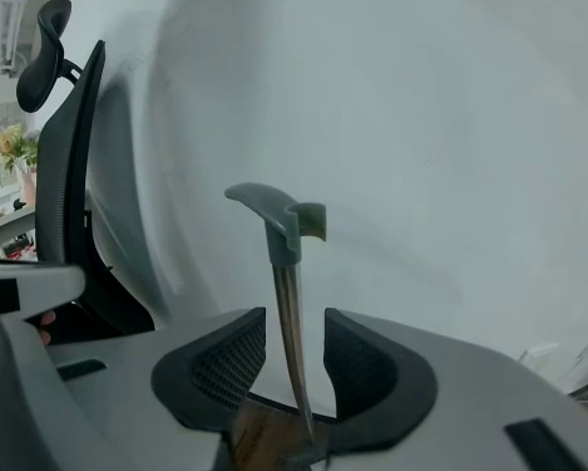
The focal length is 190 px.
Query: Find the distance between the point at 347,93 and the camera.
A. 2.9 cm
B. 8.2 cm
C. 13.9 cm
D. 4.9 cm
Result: C.
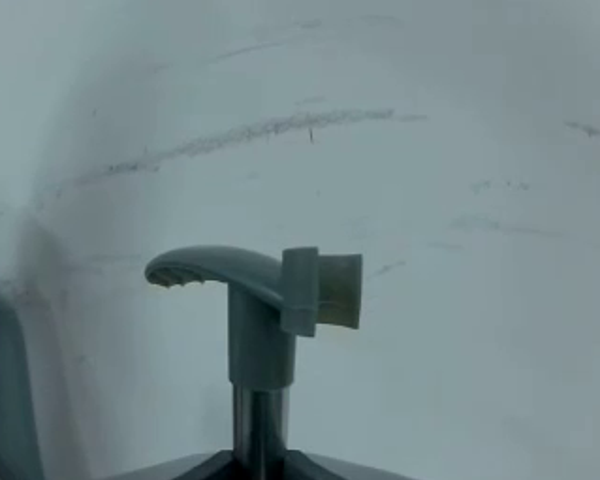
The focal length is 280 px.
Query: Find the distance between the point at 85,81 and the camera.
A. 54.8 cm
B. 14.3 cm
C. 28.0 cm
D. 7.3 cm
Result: C.
